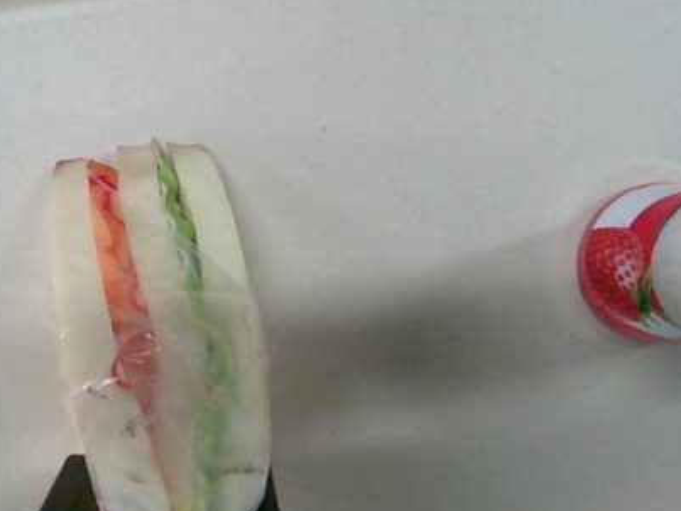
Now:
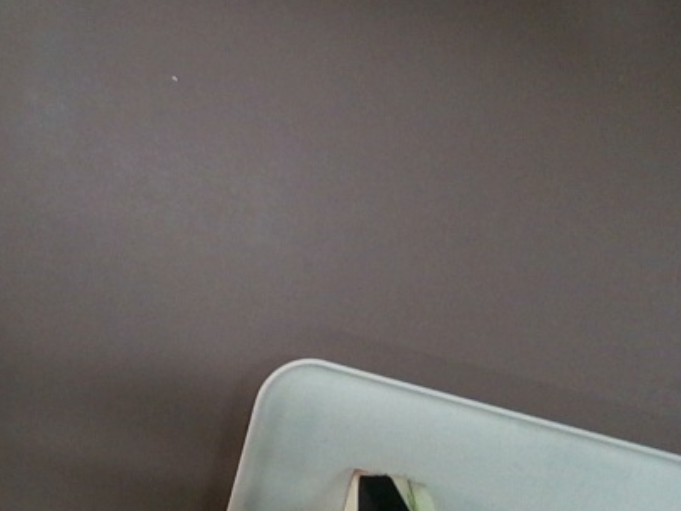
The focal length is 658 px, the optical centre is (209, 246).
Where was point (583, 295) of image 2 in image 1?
out of view
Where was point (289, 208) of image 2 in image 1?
out of view
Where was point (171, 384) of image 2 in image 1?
out of view
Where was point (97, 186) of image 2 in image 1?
out of view
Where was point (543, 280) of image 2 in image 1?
out of view
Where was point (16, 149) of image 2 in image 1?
out of view
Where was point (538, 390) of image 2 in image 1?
out of view
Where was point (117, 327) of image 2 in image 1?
out of view
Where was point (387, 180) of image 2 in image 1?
out of view
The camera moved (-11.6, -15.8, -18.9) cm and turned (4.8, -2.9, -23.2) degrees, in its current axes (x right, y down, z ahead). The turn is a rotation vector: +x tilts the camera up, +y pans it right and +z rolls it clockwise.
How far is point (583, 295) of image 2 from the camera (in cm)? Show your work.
Same point in image 1: out of view, so can't triangulate
Depth: about 40.5 cm
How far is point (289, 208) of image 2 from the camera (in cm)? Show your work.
Same point in image 1: out of view, so can't triangulate
Depth: about 41.2 cm
